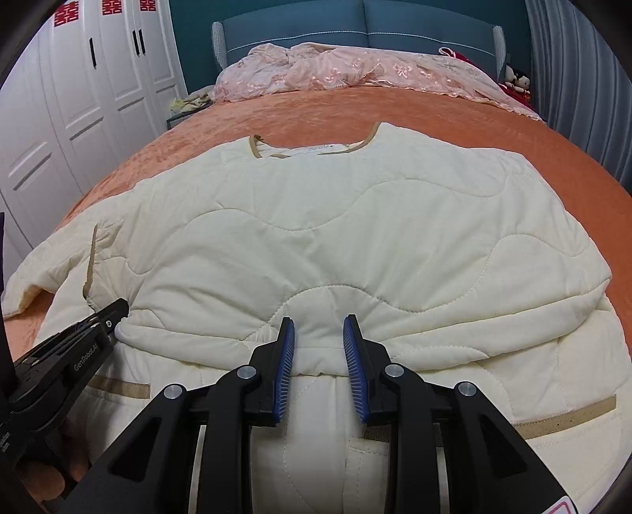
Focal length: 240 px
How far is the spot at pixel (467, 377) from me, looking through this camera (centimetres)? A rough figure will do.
9
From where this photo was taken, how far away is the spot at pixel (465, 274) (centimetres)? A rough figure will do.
12
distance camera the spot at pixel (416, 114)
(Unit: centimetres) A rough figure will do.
45
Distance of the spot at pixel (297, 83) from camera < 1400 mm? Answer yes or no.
Yes
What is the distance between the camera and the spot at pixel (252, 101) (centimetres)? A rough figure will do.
80
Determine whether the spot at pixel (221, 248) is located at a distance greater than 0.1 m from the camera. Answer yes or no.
Yes
